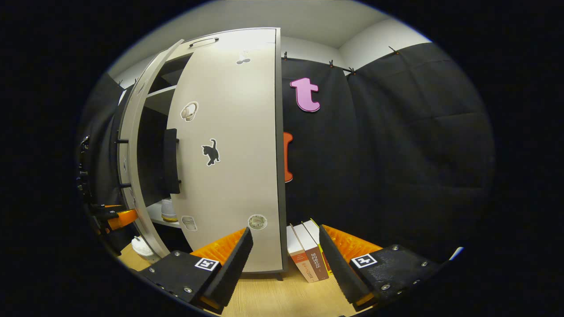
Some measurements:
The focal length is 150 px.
Is the surface at (394,164) further back in the scene than the surface at (172,121)?
Yes.
What's the depth to the shoe cabinet @ (229,145)?
260 mm.
The surface at (250,105) closer than the surface at (314,166)?
Yes.
Can you measure the surface at (172,121) to the shoe cabinet @ (229,145)?
153 mm.
What's the depth of the surface at (226,83) in this frame?
253 mm.
